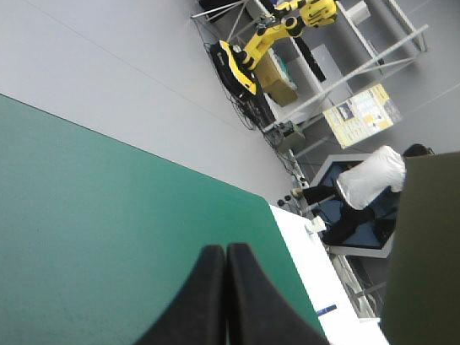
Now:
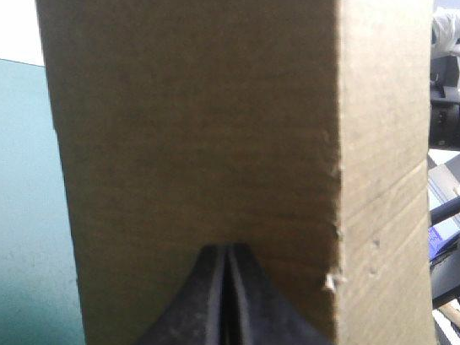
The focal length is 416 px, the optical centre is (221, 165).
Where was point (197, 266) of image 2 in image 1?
on the gripper
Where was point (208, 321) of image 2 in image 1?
on the gripper
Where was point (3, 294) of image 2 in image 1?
out of view
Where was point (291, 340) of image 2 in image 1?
on the gripper
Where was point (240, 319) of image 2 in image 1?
on the gripper
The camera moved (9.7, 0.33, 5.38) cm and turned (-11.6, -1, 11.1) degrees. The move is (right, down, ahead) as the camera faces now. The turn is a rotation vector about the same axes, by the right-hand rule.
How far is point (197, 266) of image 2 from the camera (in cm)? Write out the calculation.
In image 1: it moves with the camera, so can't triangulate
Depth ≈ 10.1 cm
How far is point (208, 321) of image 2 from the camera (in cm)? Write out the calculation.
In image 1: it moves with the camera, so can't triangulate
Depth ≈ 7.8 cm
